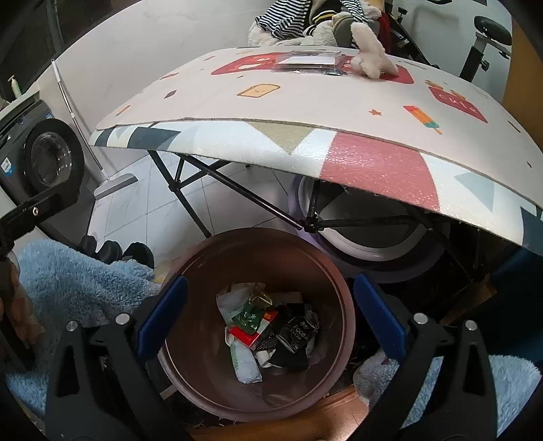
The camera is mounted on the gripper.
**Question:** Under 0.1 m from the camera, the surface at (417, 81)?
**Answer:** no

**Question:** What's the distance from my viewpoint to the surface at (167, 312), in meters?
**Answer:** about 0.080 m

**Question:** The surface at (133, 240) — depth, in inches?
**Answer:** about 29.9 in

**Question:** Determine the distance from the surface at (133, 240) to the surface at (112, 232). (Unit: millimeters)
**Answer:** about 205 mm

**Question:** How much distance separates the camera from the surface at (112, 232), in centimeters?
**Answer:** about 81.3 cm

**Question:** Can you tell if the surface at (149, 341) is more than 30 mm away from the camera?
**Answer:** yes

